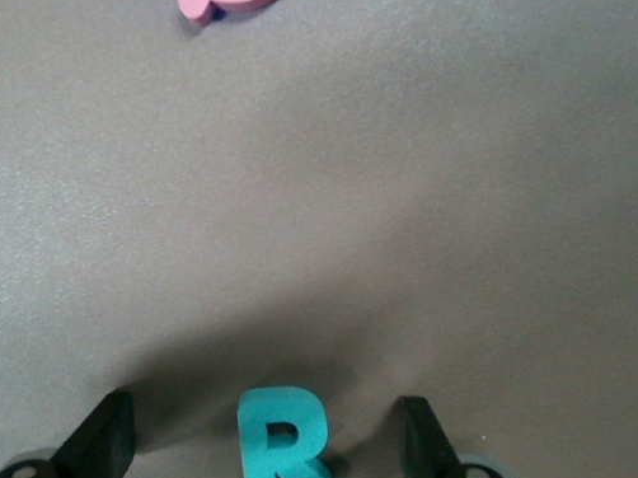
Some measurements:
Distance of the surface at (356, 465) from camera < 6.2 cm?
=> no
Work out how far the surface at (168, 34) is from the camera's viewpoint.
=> Around 12.6 cm.
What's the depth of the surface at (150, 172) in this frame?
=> Approximately 13.1 cm.
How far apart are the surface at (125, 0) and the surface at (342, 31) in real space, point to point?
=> It comes to 5.7 cm.
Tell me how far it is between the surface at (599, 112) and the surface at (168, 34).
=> That's roughly 11.7 cm.
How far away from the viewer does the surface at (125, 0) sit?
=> 12.5 cm, roughly.
